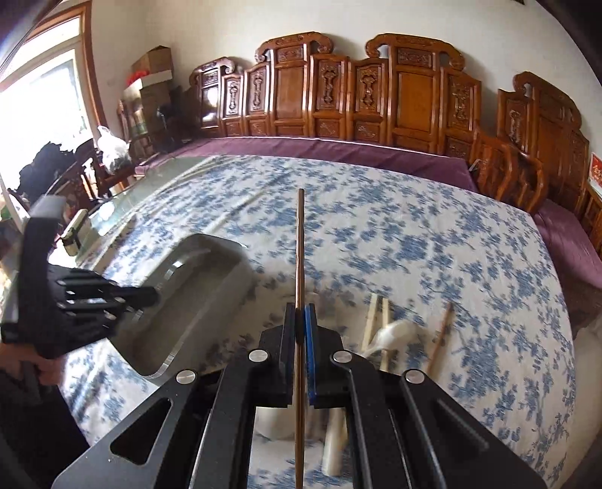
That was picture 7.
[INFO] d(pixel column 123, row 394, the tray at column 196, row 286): 7.9 inches
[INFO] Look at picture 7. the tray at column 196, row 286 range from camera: 12.7 inches
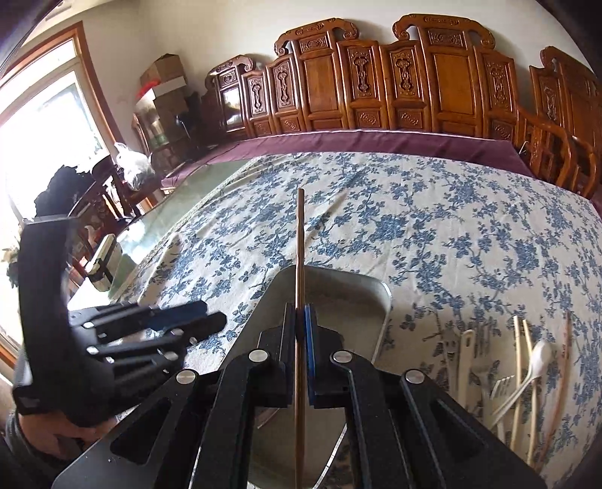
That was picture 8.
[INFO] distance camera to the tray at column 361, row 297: 9.2 inches
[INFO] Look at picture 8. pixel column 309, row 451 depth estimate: 6.1 inches
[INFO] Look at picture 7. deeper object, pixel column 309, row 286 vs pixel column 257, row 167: pixel column 257, row 167
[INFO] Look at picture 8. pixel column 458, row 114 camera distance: 29.2 inches
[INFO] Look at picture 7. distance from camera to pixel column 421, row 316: 10.0 inches
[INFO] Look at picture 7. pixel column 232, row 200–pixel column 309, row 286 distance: 11.8 inches
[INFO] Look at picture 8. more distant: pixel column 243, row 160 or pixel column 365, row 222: pixel column 243, row 160
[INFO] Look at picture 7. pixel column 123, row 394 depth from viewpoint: 7.6 inches
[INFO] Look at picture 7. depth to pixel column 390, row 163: 33.2 inches
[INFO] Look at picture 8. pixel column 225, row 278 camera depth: 13.5 inches
